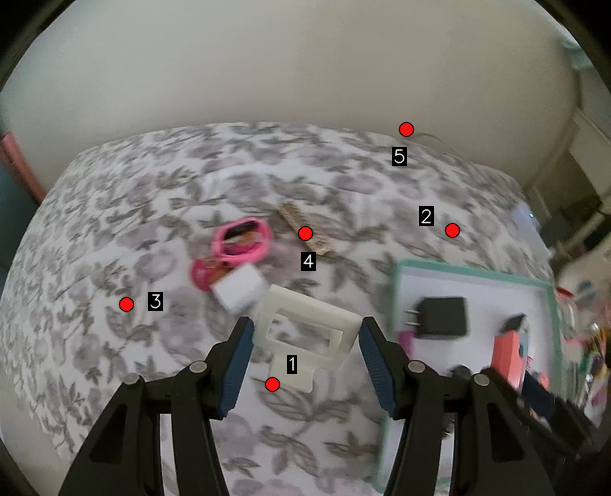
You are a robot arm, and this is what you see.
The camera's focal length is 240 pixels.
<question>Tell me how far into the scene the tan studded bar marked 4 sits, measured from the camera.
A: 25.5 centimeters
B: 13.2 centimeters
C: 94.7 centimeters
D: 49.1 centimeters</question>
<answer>A: 25.5 centimeters</answer>
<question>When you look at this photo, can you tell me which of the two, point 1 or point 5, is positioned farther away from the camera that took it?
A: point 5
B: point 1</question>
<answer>A: point 5</answer>
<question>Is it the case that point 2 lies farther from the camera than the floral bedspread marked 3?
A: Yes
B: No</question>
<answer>A: Yes</answer>
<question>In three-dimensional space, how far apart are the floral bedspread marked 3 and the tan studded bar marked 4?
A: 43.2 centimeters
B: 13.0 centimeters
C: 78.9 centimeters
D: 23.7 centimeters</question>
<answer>D: 23.7 centimeters</answer>
